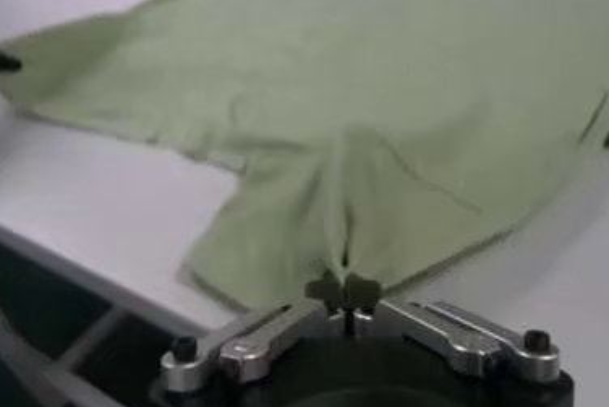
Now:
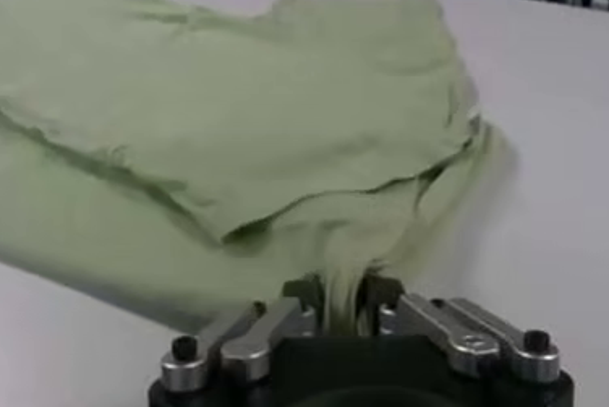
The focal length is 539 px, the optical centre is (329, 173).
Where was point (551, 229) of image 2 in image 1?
out of view
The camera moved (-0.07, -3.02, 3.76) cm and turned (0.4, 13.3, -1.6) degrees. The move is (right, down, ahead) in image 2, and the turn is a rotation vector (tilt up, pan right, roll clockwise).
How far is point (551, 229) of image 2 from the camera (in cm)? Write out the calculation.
Same point in image 1: out of view, so can't triangulate
Depth by eye ≈ 32.0 cm
